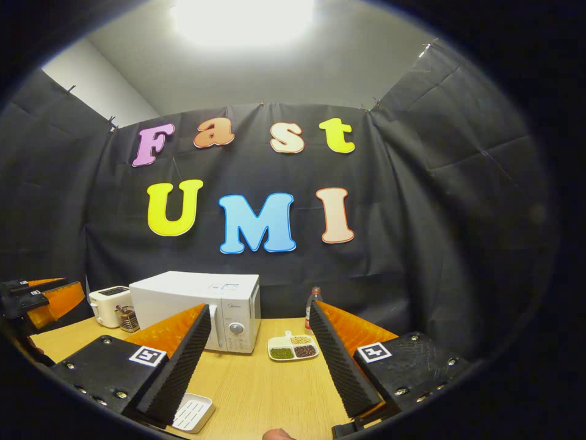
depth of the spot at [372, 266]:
86.9 centimeters
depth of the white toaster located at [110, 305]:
40.3 centimeters
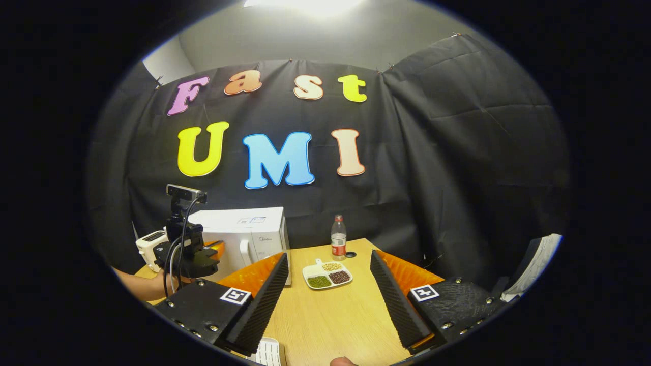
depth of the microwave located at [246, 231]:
38.3 centimeters
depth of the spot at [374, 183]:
87.7 centimeters
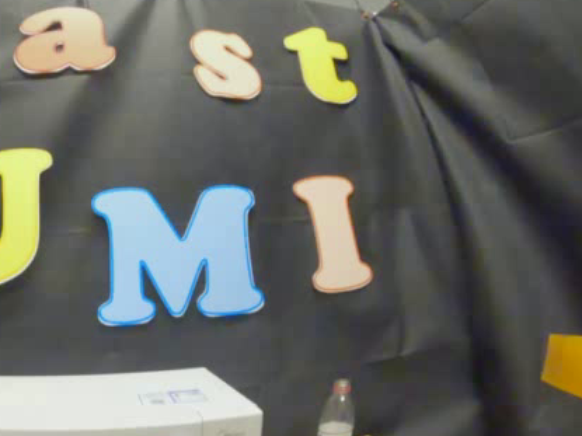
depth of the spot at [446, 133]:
141.0 centimeters
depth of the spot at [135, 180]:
96.3 centimeters
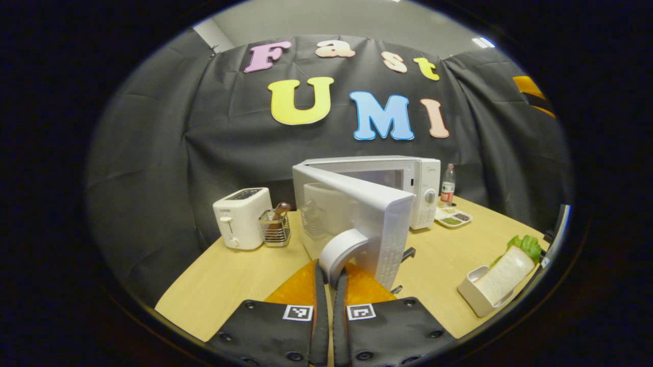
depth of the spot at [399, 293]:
24.6 centimeters
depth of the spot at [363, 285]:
9.1 centimeters
